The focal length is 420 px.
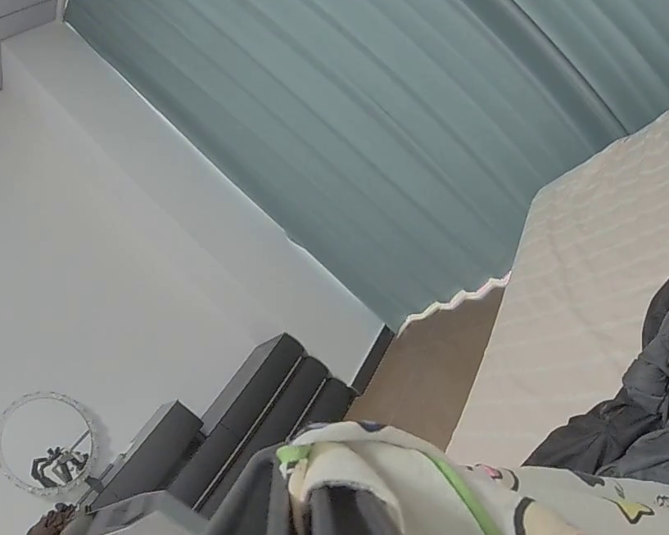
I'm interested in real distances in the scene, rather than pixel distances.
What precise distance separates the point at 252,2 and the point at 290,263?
137.4 cm

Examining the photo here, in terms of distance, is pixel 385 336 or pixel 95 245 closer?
pixel 95 245

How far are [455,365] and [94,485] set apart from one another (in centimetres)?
175.5

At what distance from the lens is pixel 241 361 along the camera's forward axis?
93.95 inches

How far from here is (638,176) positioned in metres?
0.94

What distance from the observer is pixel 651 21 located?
103.0 cm

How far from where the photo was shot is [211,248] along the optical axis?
7.061 feet

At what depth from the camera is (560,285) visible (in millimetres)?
944

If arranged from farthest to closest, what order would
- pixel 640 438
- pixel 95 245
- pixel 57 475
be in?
pixel 95 245, pixel 57 475, pixel 640 438

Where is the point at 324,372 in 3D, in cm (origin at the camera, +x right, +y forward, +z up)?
(-4.7, 226.1, -56.5)

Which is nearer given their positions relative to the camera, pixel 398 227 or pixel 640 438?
pixel 640 438

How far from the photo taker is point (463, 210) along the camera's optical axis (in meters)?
1.84

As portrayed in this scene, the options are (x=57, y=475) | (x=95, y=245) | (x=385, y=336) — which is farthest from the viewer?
(x=385, y=336)

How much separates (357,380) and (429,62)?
5.451ft

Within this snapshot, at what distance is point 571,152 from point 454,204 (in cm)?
55.3

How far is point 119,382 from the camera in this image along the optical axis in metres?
1.97

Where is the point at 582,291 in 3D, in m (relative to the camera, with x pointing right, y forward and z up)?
(0.538, 0.859, -0.059)

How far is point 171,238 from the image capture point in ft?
7.19

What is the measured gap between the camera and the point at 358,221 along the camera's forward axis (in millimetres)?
2155

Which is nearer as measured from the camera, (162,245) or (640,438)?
(640,438)

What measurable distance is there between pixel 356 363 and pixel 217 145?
57.41 inches

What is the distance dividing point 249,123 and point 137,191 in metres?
0.70

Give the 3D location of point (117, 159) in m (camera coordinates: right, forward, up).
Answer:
(-1.148, 2.018, 0.566)
